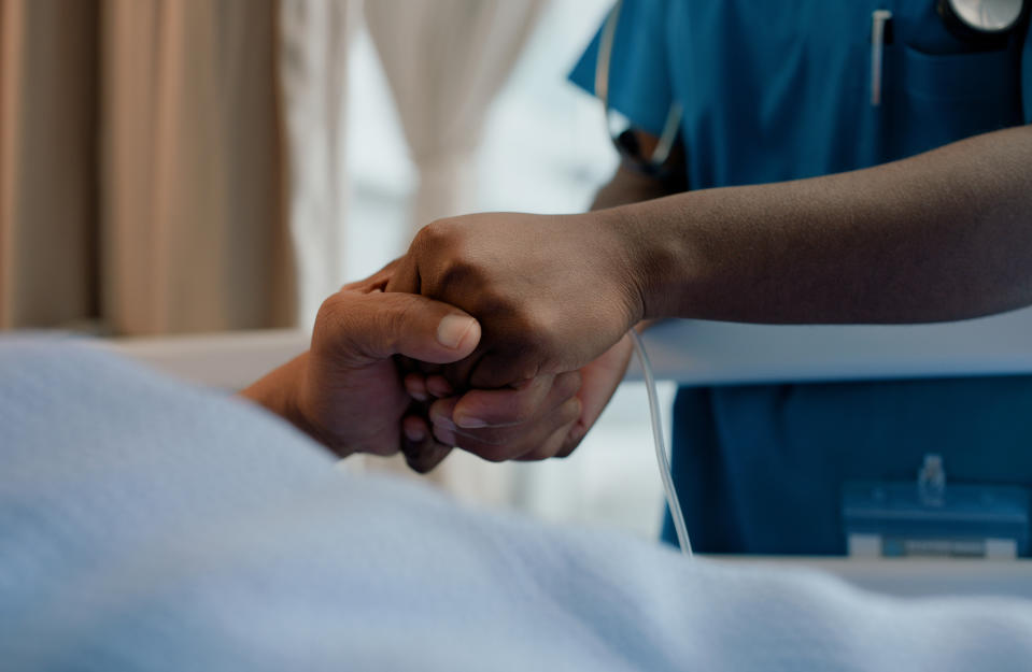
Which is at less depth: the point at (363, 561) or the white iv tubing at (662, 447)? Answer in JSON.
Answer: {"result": "point at (363, 561)"}
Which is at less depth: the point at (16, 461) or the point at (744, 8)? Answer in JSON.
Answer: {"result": "point at (16, 461)"}
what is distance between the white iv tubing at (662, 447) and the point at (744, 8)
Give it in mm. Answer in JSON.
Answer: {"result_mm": 278}
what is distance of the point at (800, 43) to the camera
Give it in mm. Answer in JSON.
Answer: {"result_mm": 670}
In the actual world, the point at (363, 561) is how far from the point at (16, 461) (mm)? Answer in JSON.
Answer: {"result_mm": 89}
